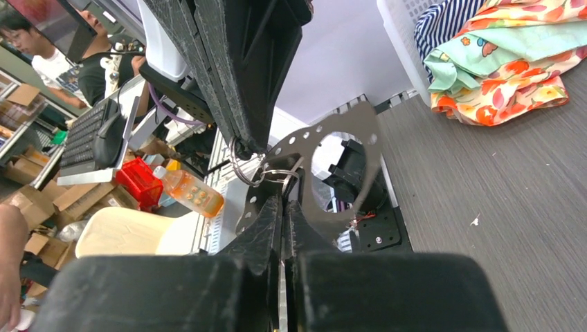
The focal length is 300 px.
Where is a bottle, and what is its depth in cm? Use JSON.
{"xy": [190, 191], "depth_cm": 77.9}
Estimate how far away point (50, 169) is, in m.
3.130
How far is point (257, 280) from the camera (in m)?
0.045
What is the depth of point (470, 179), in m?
0.480
